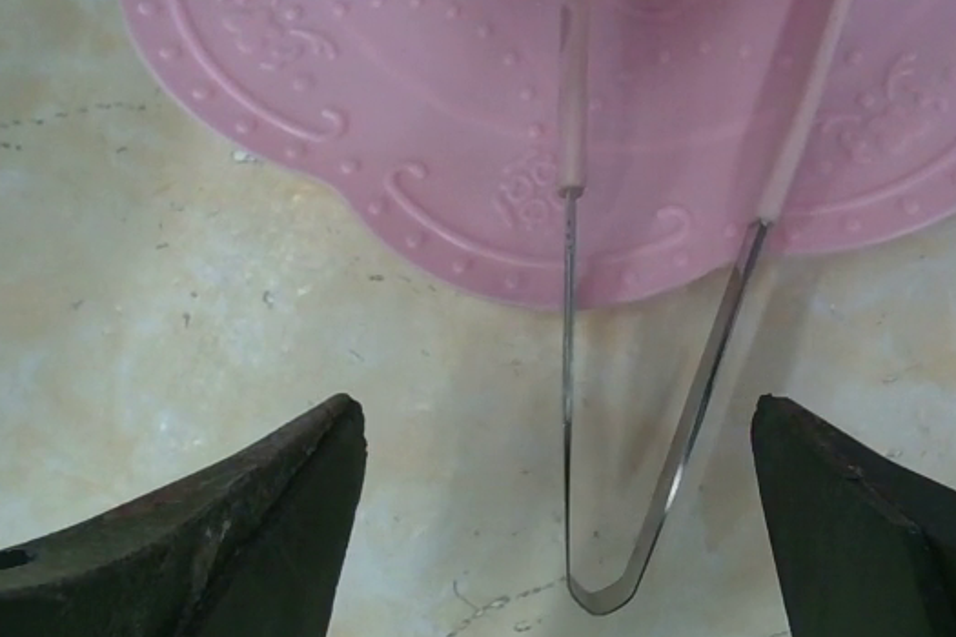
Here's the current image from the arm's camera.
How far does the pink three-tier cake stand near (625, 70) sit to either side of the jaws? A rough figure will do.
Right: 14 millimeters.
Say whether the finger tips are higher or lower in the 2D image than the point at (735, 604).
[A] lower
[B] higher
[B]
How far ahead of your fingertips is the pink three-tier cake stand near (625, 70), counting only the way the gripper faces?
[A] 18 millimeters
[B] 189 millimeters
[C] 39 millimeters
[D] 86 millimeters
[D]
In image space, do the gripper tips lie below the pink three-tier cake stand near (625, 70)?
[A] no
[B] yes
[B]
